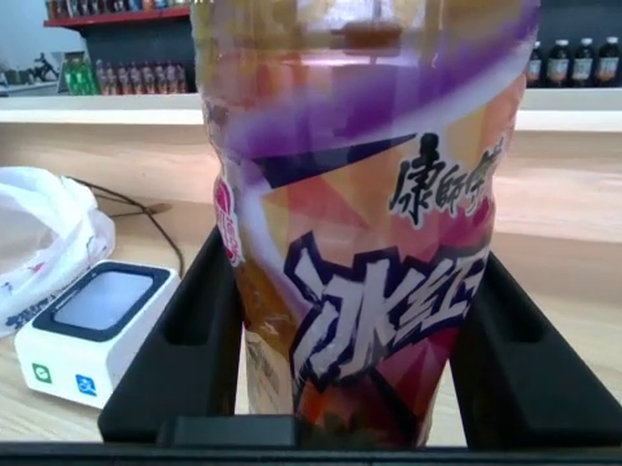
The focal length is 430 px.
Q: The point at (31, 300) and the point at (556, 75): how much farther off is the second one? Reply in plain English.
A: Roughly 1129 mm farther from the camera.
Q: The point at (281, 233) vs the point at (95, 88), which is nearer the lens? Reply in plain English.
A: Looks like the point at (281, 233).
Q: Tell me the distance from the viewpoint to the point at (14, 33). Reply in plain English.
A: 3520 mm, roughly.
